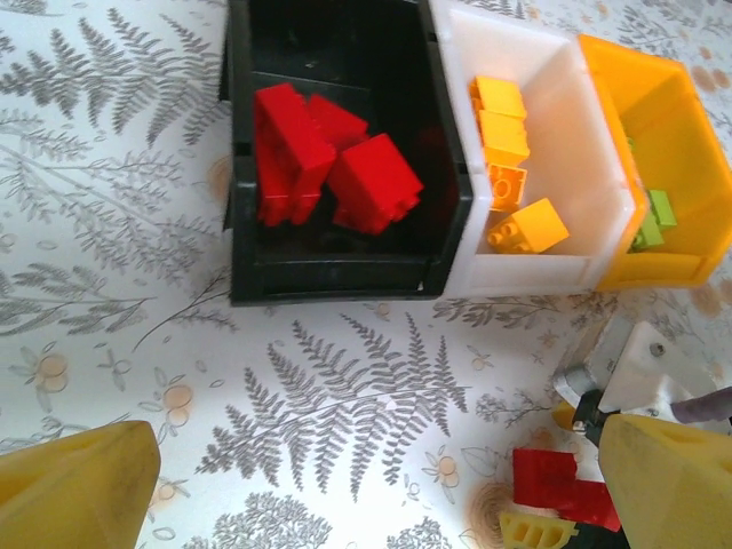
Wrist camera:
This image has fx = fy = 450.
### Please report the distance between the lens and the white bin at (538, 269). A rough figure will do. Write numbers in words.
Twenty-eight centimetres.

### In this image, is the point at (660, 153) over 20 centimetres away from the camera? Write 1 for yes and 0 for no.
1

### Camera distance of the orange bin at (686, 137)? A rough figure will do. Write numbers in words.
Thirty-five centimetres.

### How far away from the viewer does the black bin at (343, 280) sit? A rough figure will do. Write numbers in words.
Twenty-four centimetres.

